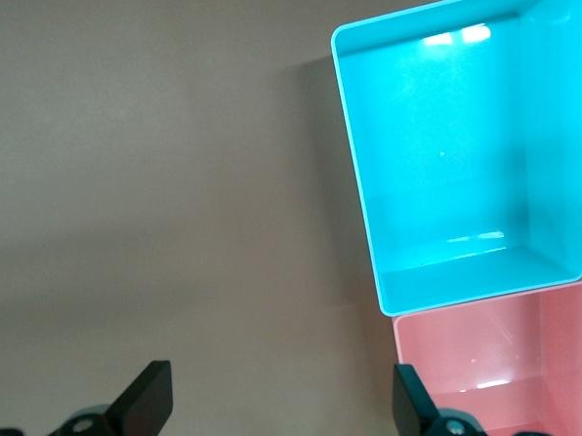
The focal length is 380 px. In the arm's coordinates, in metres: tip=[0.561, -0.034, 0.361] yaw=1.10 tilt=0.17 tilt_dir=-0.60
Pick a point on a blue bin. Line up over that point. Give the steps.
Blue bin: pixel (463, 91)
Where the gripper would land: (305, 203)
Gap right in the picture ≈ 0.200 m
Gap up in the picture ≈ 0.143 m
Picture right, in the arm's axes = (cos(yaw), sin(yaw)) = (cos(1.10), sin(1.10)) = (0.454, 0.891)
Picture up, in the arm's axes = (-sin(yaw), cos(yaw)) = (-0.891, 0.454)
Move = gap right · picture right + gap up · picture up = 0.200 · (0.454, 0.891) + 0.143 · (-0.891, 0.454) = (-0.037, 0.243) m
Goal = tip + move = (0.561, -0.034) + (-0.037, 0.243) = (0.524, 0.209) m
Distance to move = √((-0.037)² + 0.243²) = 0.246 m
Lined up before moving (within 0.02 m)? 0.246 ≥ 0.02, so no
